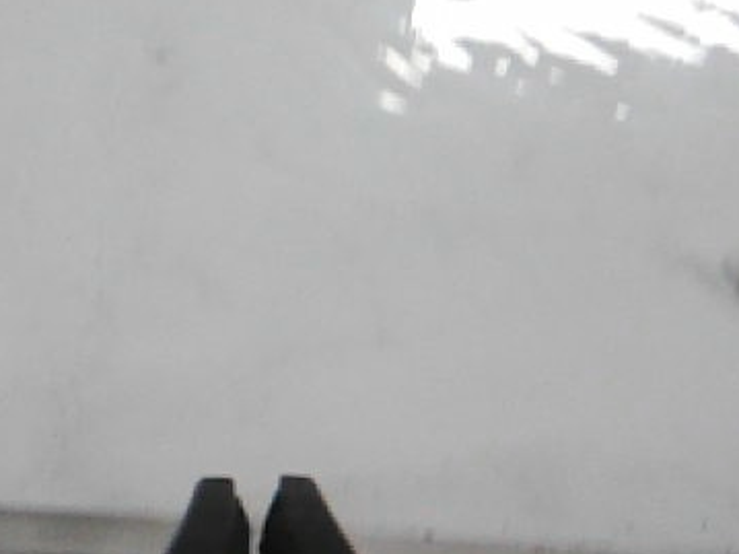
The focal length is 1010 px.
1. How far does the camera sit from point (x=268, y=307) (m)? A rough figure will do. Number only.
0.22
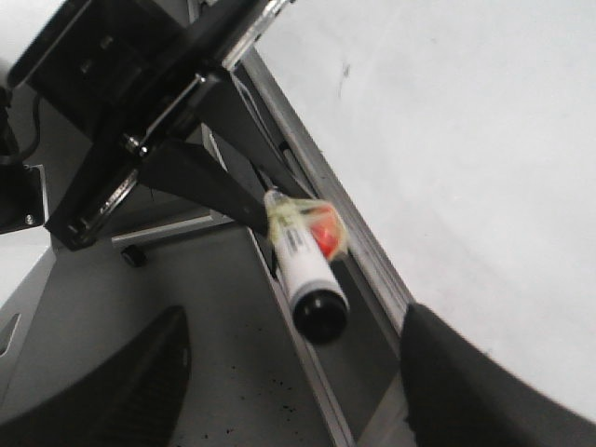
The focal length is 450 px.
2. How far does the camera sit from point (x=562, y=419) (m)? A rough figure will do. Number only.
0.07
